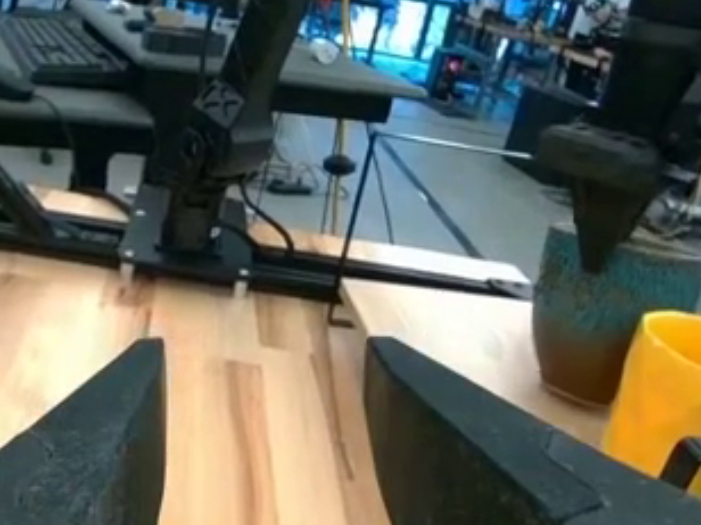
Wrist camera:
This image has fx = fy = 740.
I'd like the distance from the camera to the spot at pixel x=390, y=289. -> I'd say 68.6 cm.
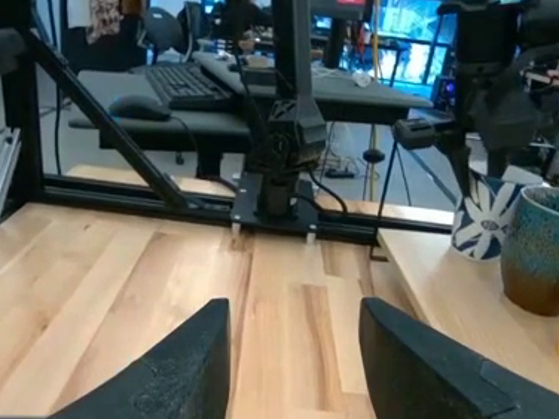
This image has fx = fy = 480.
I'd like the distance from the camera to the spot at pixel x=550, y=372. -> I'd say 42.0 cm.
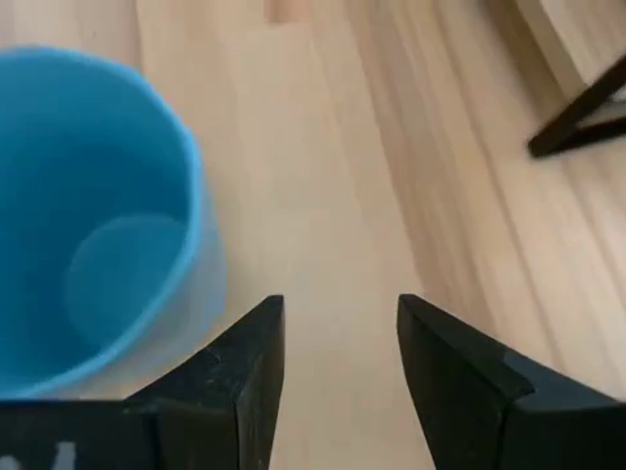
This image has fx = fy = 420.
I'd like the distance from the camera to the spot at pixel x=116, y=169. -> I'd say 15.8 cm.
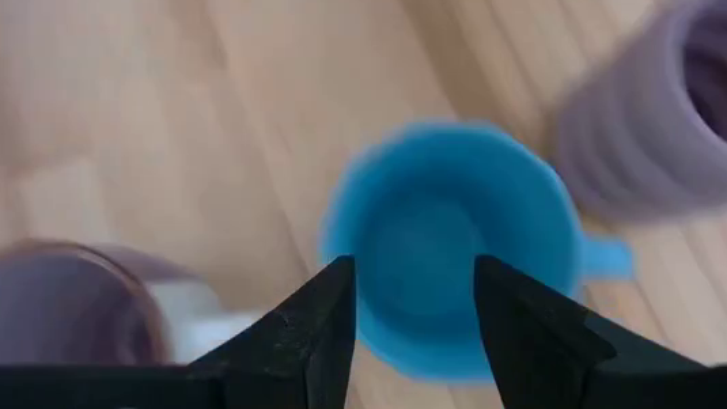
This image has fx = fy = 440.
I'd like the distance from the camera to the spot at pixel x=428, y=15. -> I'd say 26.6 cm.
